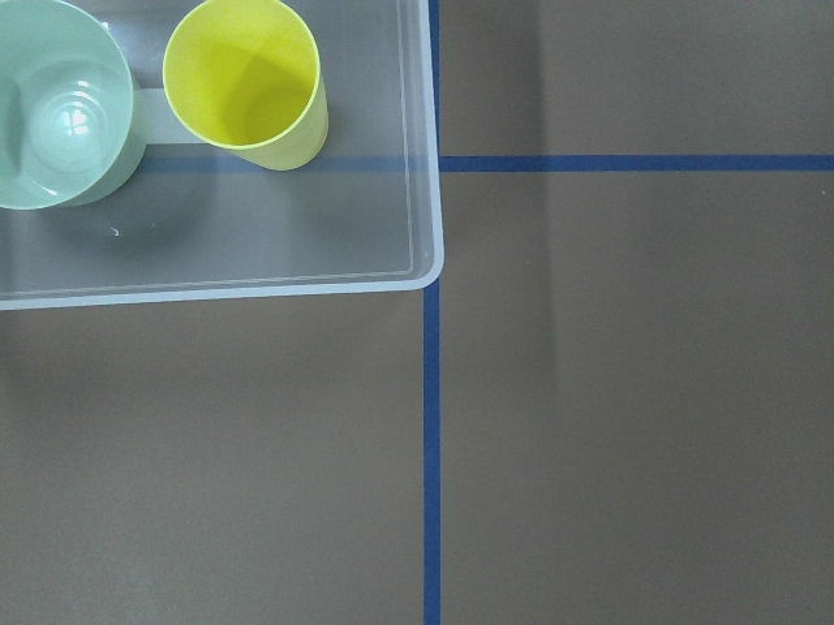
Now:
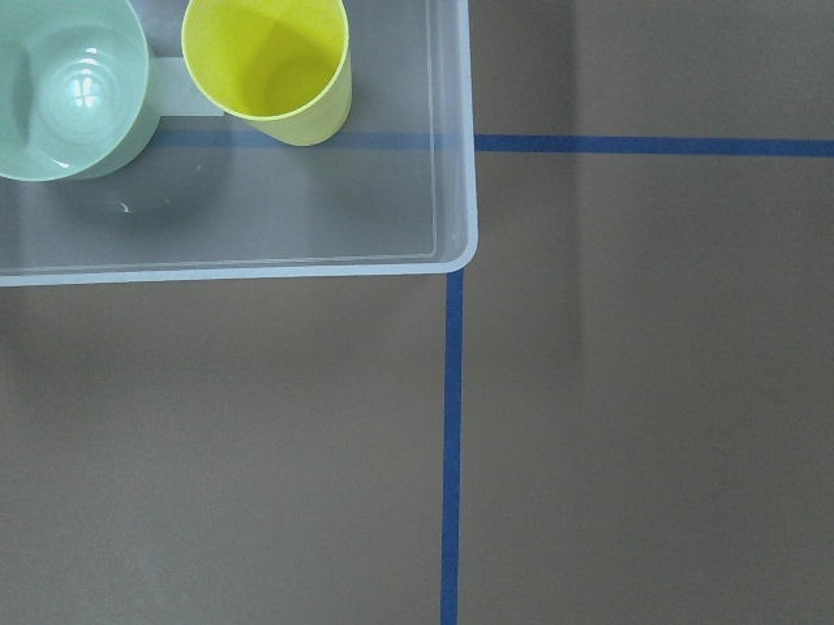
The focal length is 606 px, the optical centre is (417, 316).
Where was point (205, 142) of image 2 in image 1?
[189, 168]
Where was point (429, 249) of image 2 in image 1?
[406, 266]
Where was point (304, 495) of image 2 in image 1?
[289, 507]
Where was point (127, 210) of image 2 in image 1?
[117, 234]
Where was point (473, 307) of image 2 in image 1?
[449, 321]
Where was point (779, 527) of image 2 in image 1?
[752, 530]
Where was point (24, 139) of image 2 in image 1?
[16, 170]
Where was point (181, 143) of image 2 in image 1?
[167, 170]
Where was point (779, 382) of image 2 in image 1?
[747, 387]
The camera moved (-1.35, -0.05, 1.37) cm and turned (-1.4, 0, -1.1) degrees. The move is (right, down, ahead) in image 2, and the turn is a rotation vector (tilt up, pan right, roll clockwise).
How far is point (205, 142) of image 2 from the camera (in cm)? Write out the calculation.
Match in image 1: (189, 168)
Lens distortion: small
Without the rotation = (189, 168) rotated by (1.4, 0, 1.1) degrees = (191, 148)
Disparity in x = 191 - 205 = -14 px
Pixels from centre = 191 - 417 = -226 px
Depth = (focal length * move right - pixels from centre * move ahead) / disparity = (606 * (-1.35) - (-226) * 1.37) / (-14) = (-818.1 - (-309.62)) / (-14) = -508.48 / (-14) = 36.3 cm
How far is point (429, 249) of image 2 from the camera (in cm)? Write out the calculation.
Match in image 1: (406, 266)
Lens distortion: small
Without the rotation = (406, 266) rotated by (1.4, 0, 1.1) degrees = (407, 251)
Disparity in x = 407 - 429 = -22 px
Pixels from centre = 407 - 417 = -10 px
Depth = (focal length * move right - pixels from centre * move ahead) / disparity = (606 * (-1.35) - (-10) * 1.37) / (-22) = (-818.1 - (-13.7)) / (-22) = -804.4 / (-22) = 36.6 cm
